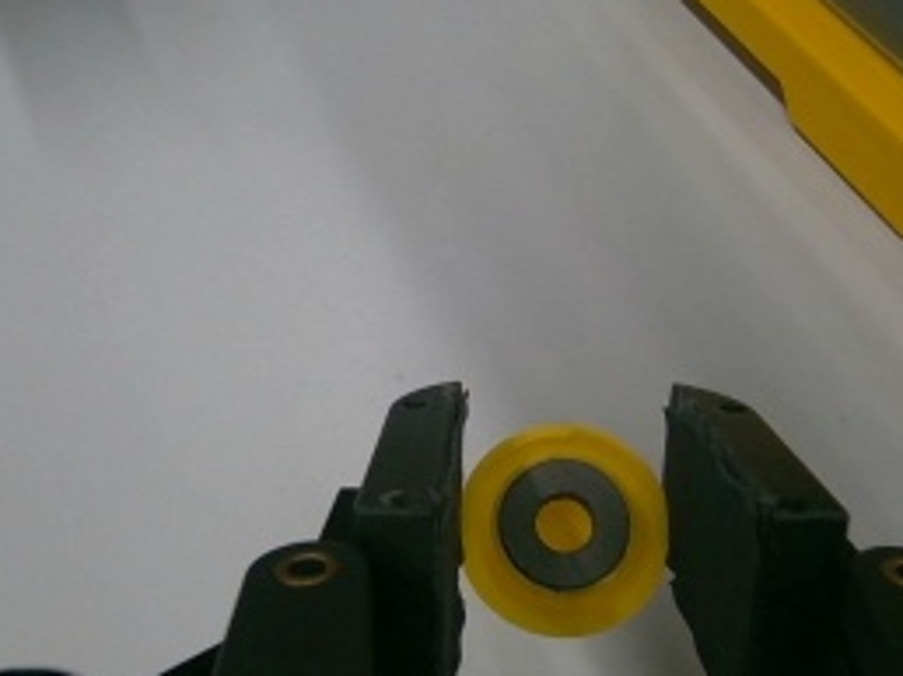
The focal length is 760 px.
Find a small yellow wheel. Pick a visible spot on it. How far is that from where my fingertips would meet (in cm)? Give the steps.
Where the fingertips would meet: pixel (549, 433), depth ≈ 11.2 cm
Small yellow wheel: pixel (565, 499), depth ≈ 8.8 cm
Ahead = object depth - fingertip depth = 8.8 - 11.2 = -2.4 cm
Right of the fingertips ≈ 0.0 cm
Down from the fingertips ≈ 0.6 cm
Distance = √(ahead² + right² + down²) = √((-2.4)² + 0.0² + 0.6²) = 2.5 cm
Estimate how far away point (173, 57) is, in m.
0.25
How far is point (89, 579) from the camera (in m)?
0.17
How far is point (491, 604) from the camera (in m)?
0.09
